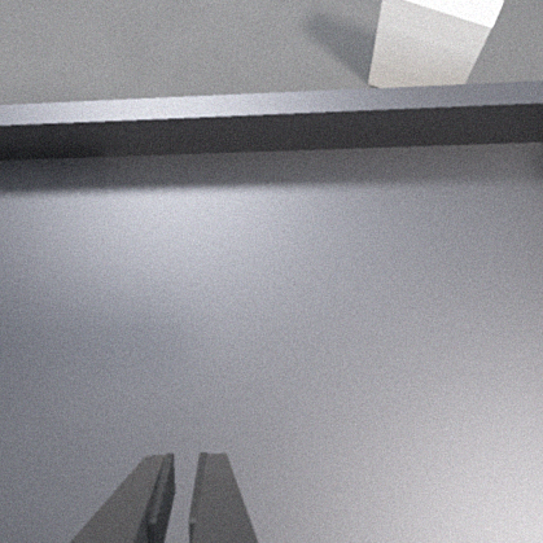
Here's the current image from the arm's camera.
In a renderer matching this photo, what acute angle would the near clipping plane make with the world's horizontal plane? ~12 degrees
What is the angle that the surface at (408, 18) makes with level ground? ~90 degrees
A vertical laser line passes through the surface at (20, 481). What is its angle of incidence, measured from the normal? ~0 degrees
